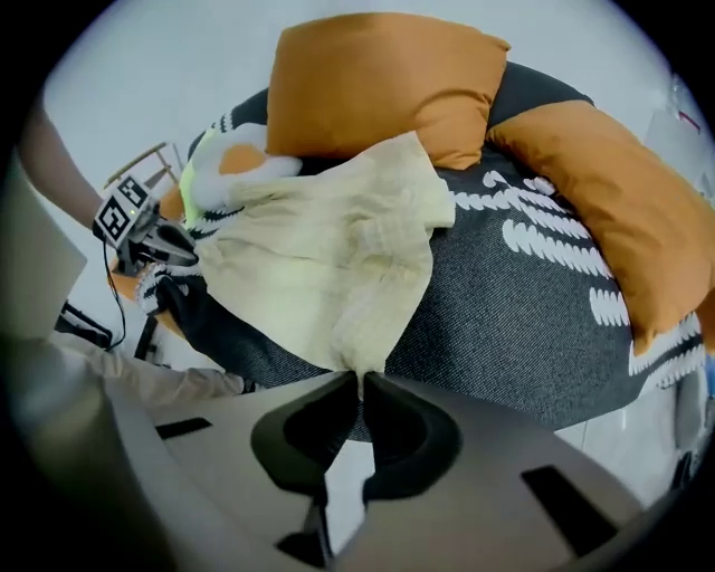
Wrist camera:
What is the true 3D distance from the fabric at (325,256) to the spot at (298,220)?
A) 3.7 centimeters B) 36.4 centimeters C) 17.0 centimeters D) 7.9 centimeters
D) 7.9 centimeters

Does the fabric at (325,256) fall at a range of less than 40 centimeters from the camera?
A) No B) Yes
B) Yes

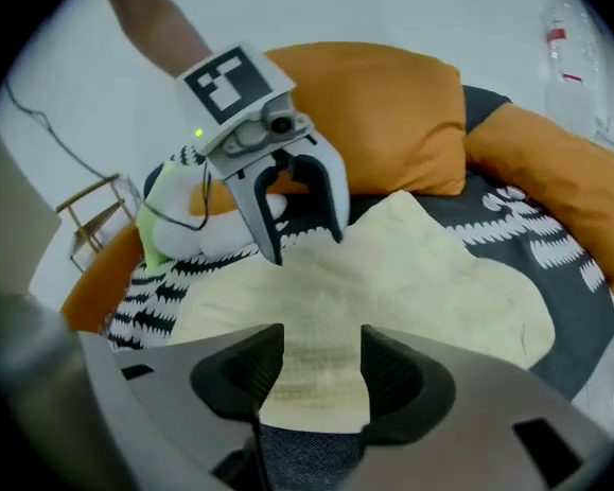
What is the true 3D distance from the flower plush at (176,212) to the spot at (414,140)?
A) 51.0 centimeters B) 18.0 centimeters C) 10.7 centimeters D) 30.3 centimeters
A) 51.0 centimeters

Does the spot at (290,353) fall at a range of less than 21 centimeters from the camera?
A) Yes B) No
A) Yes

